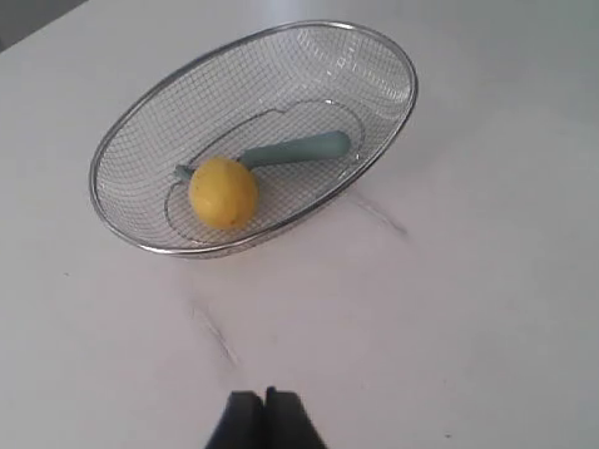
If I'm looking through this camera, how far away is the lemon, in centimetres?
49.9 centimeters.

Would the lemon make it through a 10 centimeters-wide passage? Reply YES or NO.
YES.

